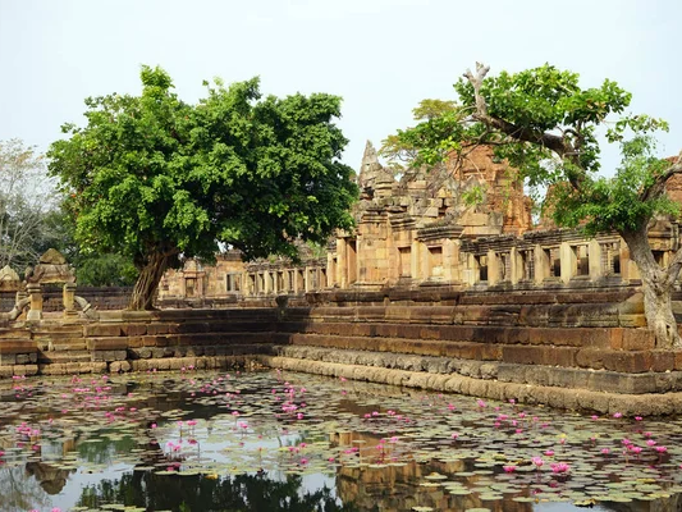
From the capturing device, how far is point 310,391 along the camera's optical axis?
14.4m

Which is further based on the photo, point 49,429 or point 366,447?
point 49,429

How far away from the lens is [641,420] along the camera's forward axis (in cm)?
1002

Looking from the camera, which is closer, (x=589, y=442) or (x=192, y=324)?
(x=589, y=442)

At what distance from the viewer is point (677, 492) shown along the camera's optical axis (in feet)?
22.2

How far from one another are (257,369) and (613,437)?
11444 mm

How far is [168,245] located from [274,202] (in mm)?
3216

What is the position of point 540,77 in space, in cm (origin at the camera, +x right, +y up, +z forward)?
(264, 236, 1231)

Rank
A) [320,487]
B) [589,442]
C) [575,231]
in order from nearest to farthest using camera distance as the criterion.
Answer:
[320,487]
[589,442]
[575,231]

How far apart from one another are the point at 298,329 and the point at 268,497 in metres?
13.5

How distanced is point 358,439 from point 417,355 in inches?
236

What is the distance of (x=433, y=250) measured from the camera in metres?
22.7

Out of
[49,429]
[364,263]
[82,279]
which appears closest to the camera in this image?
[49,429]

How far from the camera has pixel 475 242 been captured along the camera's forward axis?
20896 mm

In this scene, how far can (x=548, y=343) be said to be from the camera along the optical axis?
12.3 m

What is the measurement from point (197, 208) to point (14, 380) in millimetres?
4983

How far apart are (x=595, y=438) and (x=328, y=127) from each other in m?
13.4

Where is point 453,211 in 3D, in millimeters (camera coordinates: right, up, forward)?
(2947, 1155, 24412)

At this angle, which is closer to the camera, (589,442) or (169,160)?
(589,442)

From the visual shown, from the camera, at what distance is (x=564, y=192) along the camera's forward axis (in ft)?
40.1

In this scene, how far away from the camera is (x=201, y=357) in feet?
66.3

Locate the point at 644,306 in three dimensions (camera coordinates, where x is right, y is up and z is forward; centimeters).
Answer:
(365, -61, 1121)

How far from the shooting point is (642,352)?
10.5 metres
